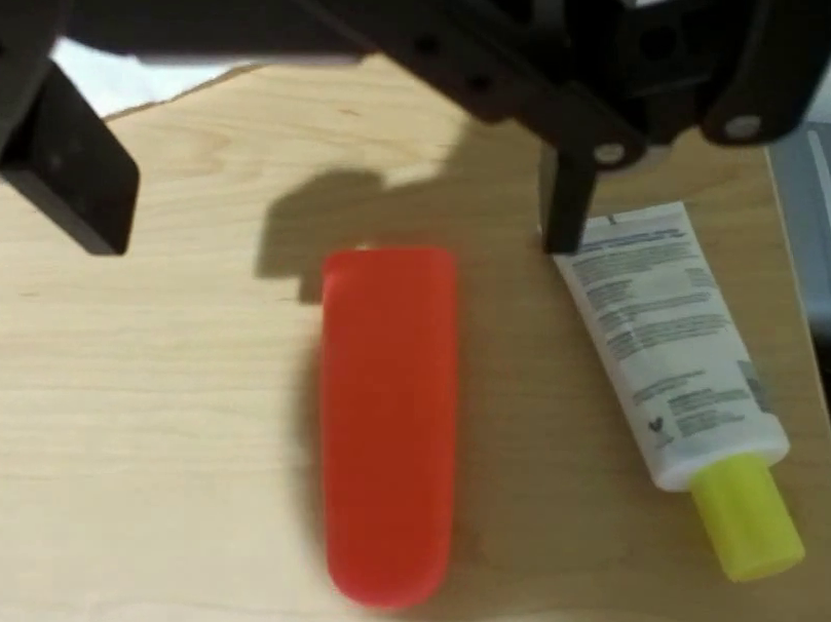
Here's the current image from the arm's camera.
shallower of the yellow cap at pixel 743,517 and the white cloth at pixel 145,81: yellow cap
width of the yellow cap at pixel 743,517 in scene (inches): 0.8
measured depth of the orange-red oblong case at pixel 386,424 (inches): 8.0
